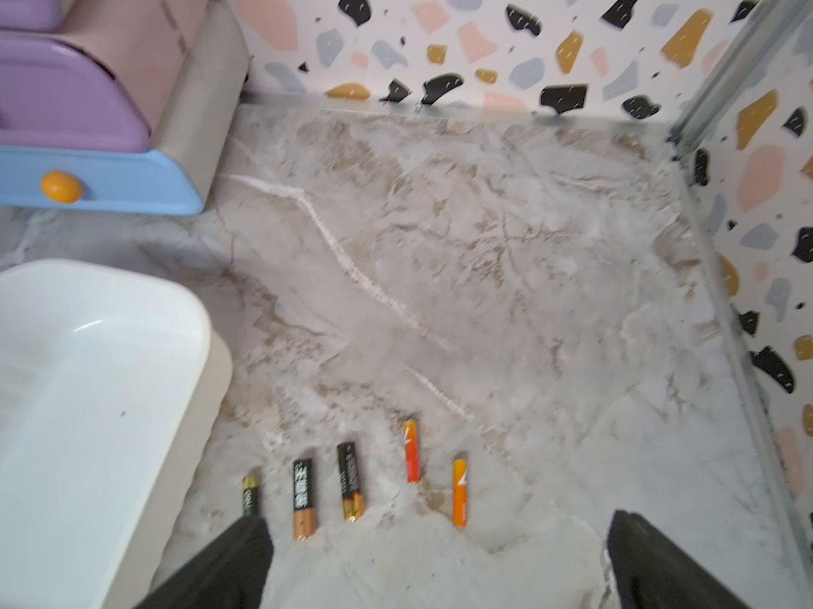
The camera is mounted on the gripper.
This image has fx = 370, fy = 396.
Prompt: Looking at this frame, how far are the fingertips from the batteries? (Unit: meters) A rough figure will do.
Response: 0.20 meters

